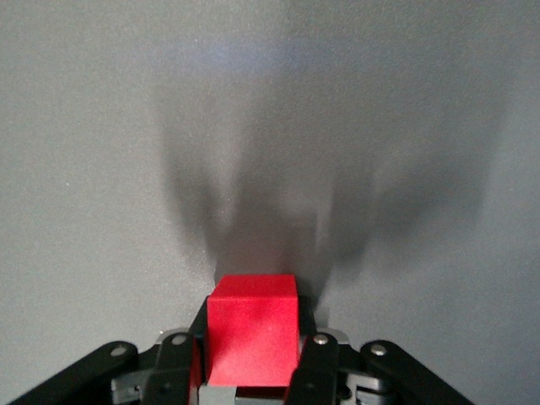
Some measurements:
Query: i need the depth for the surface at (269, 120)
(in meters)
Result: 0.129 meters
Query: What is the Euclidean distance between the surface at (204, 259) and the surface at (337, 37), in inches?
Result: 4.2 inches
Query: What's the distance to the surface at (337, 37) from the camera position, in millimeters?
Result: 119 millimeters
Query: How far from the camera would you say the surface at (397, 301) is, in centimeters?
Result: 15.4 centimeters
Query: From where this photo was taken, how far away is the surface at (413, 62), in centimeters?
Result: 12.0 centimeters
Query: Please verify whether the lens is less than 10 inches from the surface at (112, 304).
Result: yes
